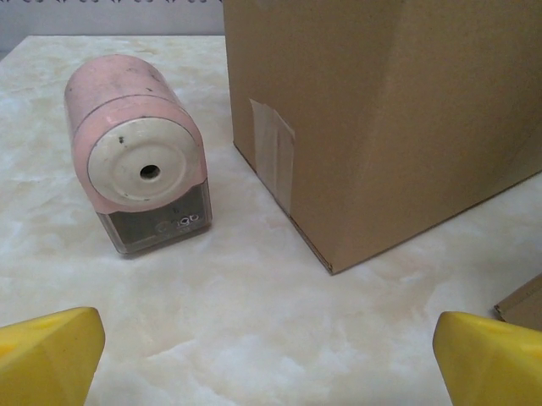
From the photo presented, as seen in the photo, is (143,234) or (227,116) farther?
(227,116)

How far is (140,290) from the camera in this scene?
175mm

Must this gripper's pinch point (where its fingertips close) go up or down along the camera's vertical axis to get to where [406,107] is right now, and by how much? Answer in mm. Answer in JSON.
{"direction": "up", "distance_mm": 68}

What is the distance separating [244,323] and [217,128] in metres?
0.166

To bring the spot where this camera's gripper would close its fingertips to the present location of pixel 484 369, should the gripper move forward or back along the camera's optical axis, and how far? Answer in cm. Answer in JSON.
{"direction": "back", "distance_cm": 2.0}

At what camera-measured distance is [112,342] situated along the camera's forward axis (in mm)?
157

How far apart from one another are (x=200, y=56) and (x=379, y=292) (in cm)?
31.0

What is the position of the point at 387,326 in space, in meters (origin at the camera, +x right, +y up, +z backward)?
(0.061, -0.060, -0.165)

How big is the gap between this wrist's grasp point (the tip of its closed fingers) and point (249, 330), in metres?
0.074

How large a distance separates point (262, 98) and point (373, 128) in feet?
0.279

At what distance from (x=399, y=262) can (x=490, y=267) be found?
53 millimetres

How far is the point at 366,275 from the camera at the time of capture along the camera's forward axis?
185 mm

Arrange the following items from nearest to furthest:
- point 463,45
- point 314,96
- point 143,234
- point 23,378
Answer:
point 23,378, point 463,45, point 314,96, point 143,234

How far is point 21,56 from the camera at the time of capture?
1.165ft

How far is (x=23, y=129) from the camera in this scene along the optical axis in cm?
26.8

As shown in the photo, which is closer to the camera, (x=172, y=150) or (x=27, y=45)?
(x=172, y=150)

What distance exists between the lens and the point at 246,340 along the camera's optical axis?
0.522 ft

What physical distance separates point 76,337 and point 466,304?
0.179 meters

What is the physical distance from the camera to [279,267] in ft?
0.613

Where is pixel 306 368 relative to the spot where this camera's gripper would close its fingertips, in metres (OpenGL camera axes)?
(0.018, -0.040, -0.058)

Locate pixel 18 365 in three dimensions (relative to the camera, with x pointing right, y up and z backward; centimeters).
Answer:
(-4.8, -3.1, -6.4)

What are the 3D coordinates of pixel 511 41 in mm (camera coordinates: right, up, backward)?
(86, 58, -115)

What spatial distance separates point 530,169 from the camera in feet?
0.731

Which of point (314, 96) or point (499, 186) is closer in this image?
point (314, 96)

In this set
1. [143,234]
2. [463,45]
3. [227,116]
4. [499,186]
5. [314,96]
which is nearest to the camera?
[463,45]

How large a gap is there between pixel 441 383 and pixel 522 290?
5.9 centimetres

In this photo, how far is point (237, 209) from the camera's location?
21.5 centimetres
